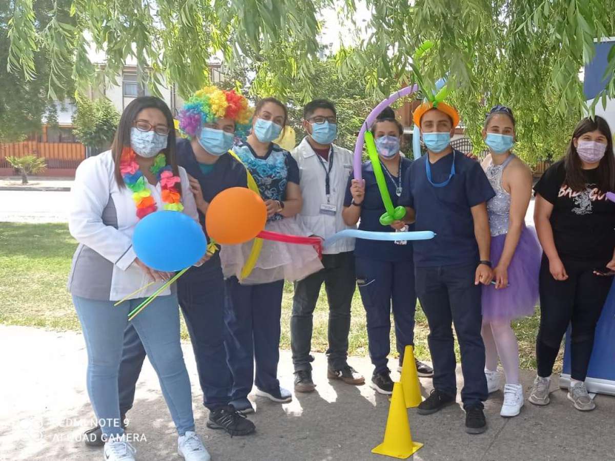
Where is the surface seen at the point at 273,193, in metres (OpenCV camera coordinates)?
(-0.22, -0.24, 4.15)

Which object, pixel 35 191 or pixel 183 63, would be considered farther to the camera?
pixel 35 191

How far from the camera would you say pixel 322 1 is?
4.36 metres

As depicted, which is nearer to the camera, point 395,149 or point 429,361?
point 395,149

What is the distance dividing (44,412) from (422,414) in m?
2.47

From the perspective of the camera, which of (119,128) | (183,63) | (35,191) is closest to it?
(119,128)

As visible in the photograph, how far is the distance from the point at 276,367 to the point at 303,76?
2.64m

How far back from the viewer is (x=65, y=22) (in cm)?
508

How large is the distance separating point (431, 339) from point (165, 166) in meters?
2.04

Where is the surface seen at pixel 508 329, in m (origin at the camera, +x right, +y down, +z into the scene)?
(1.30, 0.64, 4.10)

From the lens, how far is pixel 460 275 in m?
3.87

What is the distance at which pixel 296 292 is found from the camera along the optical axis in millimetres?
4613

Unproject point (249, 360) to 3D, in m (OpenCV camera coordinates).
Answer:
(-0.38, 0.85, 4.13)

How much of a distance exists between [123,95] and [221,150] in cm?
3176

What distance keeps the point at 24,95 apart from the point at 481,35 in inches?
497

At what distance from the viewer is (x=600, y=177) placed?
394 centimetres

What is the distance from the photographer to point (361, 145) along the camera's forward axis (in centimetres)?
449

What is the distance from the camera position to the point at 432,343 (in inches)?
163

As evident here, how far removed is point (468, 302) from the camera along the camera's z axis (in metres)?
3.88

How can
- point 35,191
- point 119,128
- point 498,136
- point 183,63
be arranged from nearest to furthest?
1. point 119,128
2. point 498,136
3. point 183,63
4. point 35,191

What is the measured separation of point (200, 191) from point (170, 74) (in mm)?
1276

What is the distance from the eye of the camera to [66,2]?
15.6 ft

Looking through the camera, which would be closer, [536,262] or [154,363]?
[154,363]
